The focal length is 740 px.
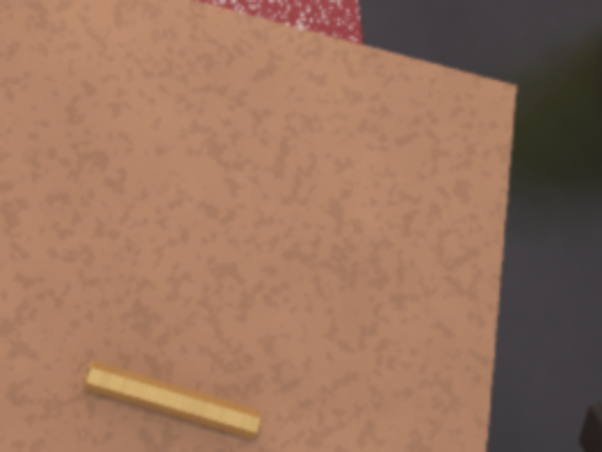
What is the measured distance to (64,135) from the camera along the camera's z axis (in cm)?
22.5

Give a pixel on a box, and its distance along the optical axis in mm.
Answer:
(60,238), 220 mm

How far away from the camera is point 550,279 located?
11.58 inches

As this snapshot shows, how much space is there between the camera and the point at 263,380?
23.3 centimetres

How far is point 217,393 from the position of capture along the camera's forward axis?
0.747ft

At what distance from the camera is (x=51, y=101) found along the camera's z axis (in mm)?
225

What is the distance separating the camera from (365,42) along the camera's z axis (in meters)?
0.287

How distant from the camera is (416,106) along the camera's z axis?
26.3 cm

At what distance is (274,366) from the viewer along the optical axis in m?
0.234
